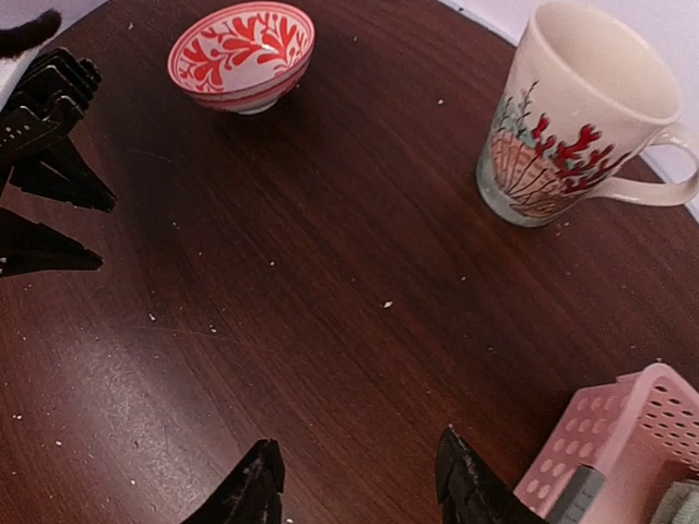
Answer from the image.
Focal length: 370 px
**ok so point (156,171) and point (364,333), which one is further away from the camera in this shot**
Point (156,171)

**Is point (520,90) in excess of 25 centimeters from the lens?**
No

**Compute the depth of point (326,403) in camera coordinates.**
21.1 centimeters

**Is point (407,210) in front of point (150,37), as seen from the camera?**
Yes

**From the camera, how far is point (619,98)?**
16.3 centimeters

